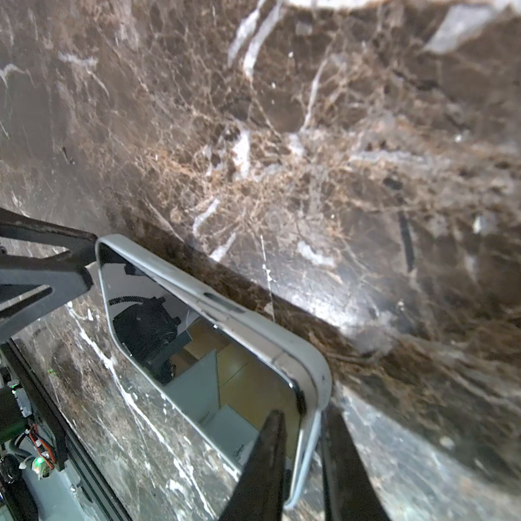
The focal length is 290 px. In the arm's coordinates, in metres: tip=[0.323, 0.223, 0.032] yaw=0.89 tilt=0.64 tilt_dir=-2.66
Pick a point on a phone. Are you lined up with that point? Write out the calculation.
Phone: at (198, 357)
Spot straight below the gripper: (307, 417)
Offset right in the picture ≈ -0.067 m
Offset up in the picture ≈ -0.005 m, ignoring height (the point only appears above the landing spot because of the viewpoint)
Picture right, in the arm's axes = (cos(yaw), sin(yaw)) = (cos(0.89), sin(0.89)) = (0.629, 0.777)
Picture up, in the arm's axes = (-sin(yaw), cos(yaw)) = (-0.777, 0.629)
Move = offset right × picture right + offset up × picture up = -0.067 × (0.629, 0.777) + (-0.005) × (-0.777, 0.629) = (-0.038, -0.055) m
Target = tip + move = (0.323, 0.223) + (-0.038, -0.055) = (0.285, 0.168) m
Distance to move = √((-0.038)² + (-0.055)²) = 0.067 m
Lined up (within 0.02 m)? 0.067 ≥ 0.02, so no
